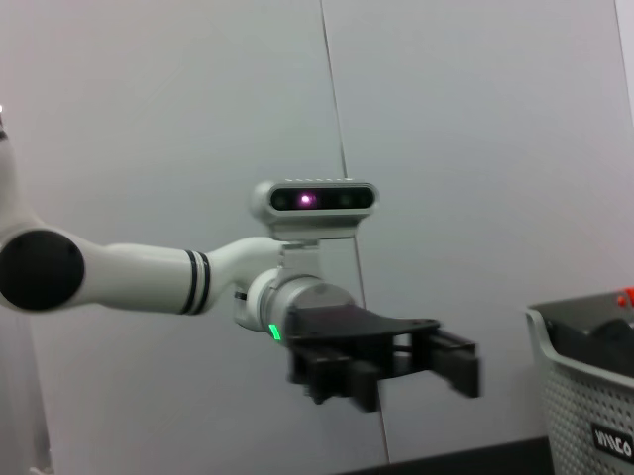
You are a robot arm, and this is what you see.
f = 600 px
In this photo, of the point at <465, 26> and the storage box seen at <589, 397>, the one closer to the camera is the storage box seen at <589, 397>.
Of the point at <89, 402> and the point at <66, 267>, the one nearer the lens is the point at <66, 267>.
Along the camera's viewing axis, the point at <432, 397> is 30 inches out.
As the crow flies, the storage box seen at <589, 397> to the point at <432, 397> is 12 inches.
